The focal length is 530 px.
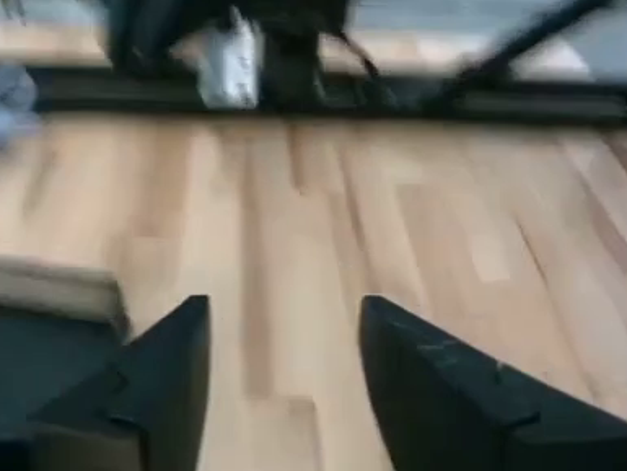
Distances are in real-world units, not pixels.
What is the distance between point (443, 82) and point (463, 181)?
0.329ft

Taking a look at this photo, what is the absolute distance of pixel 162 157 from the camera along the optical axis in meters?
0.45

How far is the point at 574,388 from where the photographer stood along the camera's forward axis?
1.164 feet

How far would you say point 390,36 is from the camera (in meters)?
0.63

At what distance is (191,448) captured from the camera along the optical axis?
0.266 ft

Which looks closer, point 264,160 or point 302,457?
point 302,457

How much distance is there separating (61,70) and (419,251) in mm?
378

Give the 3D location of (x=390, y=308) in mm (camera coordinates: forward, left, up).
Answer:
(102, -14, -14)

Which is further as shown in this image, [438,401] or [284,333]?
[284,333]

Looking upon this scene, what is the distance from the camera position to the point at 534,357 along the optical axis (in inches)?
14.43

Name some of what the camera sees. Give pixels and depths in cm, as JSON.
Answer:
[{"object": "organizer", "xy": [8, 354], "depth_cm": 30.4}]

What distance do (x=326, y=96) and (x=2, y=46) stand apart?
352 mm

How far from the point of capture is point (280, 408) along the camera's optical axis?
314mm

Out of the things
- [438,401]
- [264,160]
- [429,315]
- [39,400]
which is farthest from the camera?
[264,160]

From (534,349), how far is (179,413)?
344mm

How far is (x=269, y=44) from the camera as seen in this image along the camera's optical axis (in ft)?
1.52

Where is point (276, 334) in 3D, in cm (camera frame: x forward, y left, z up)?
(34.7, 2.6, -6.5)

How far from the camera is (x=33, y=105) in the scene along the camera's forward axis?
0.45 meters
